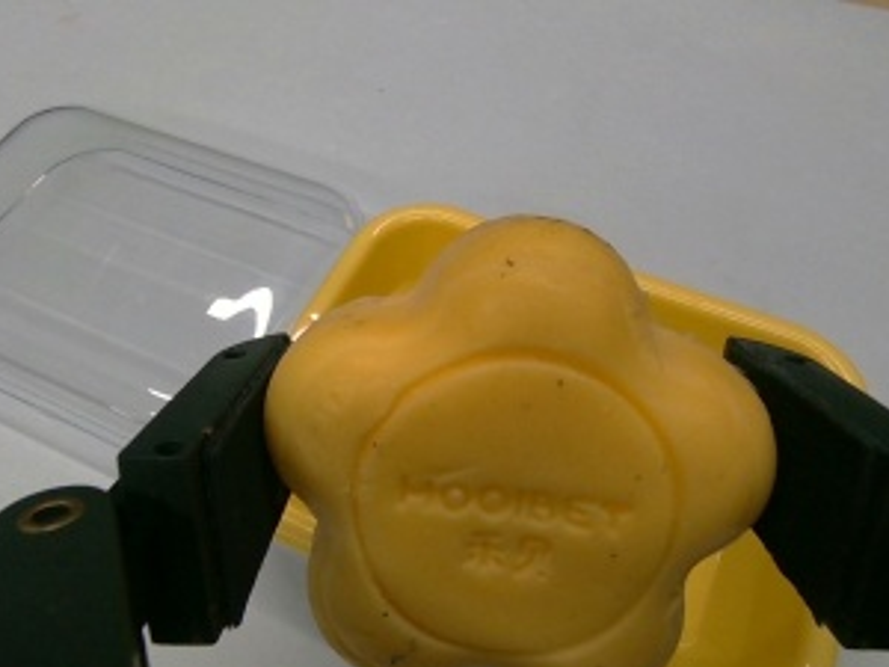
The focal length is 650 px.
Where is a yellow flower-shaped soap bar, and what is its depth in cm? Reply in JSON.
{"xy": [523, 443], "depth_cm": 6.6}
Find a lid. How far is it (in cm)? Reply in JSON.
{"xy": [120, 250], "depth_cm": 21.2}
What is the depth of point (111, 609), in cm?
5.3
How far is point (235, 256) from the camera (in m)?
0.209
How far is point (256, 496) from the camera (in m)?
0.078
